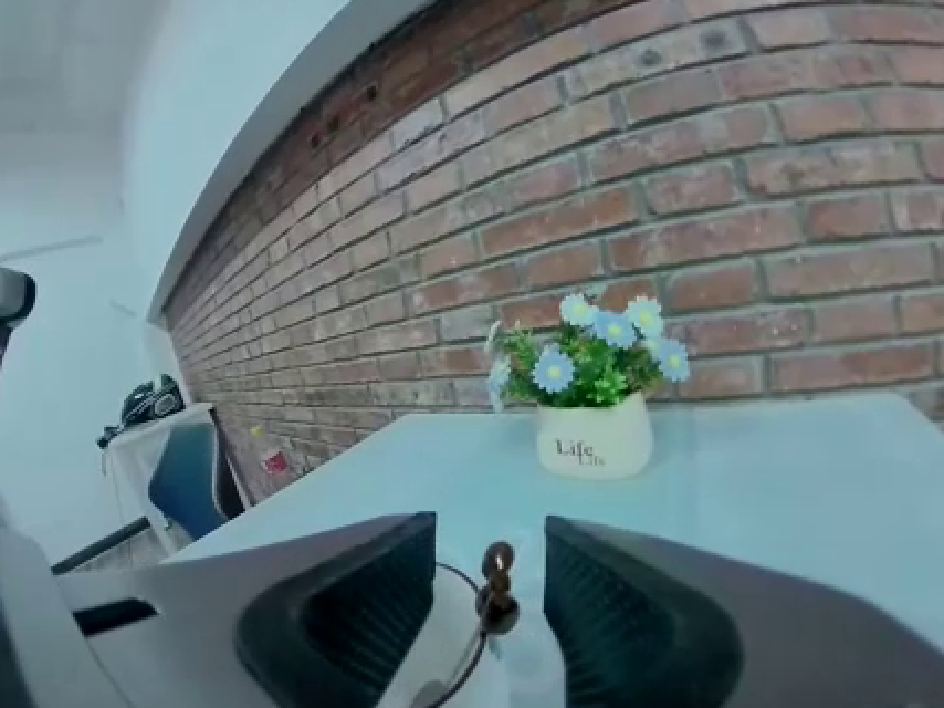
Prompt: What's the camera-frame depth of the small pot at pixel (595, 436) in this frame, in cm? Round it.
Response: About 30 cm.

